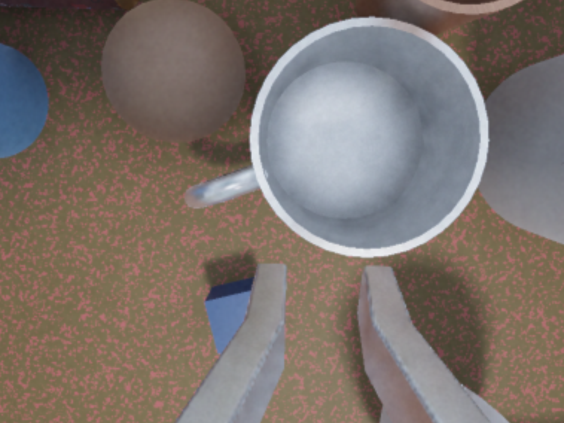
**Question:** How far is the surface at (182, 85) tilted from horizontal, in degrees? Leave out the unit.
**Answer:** 23

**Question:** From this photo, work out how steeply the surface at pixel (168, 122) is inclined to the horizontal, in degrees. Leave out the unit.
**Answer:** 49

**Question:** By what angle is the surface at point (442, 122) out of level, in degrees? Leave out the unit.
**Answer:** 90

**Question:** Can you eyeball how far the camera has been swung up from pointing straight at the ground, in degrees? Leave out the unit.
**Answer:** 7

